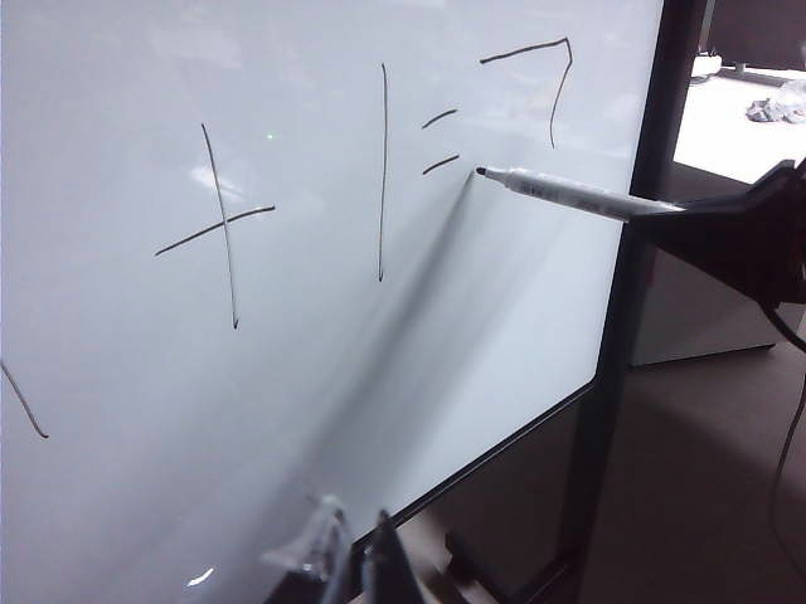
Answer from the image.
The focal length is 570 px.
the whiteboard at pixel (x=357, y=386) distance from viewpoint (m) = 0.39
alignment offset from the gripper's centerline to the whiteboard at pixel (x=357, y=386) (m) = left: 0.03, down: 0.16
